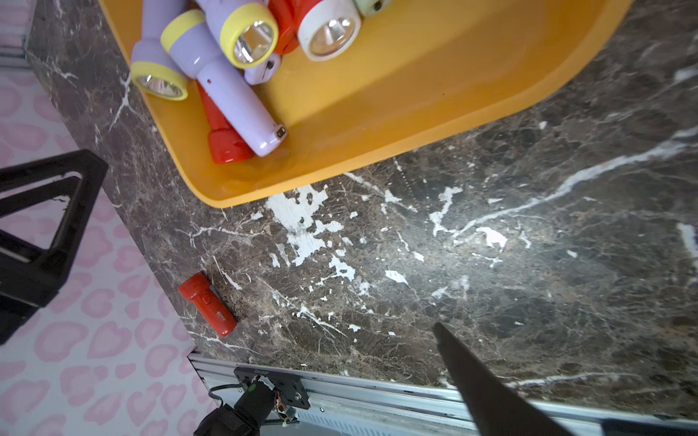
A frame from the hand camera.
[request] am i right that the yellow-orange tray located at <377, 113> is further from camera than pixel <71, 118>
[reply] no
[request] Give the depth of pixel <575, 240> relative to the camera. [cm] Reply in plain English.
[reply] The camera sees pixel <575, 240> at a depth of 18.7 centimeters.
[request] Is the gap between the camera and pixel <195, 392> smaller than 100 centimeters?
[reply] yes
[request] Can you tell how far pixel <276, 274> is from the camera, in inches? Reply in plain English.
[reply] Seen from the camera, pixel <276, 274> lies at a depth of 13.6 inches.
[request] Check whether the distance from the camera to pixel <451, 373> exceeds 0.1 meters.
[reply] no
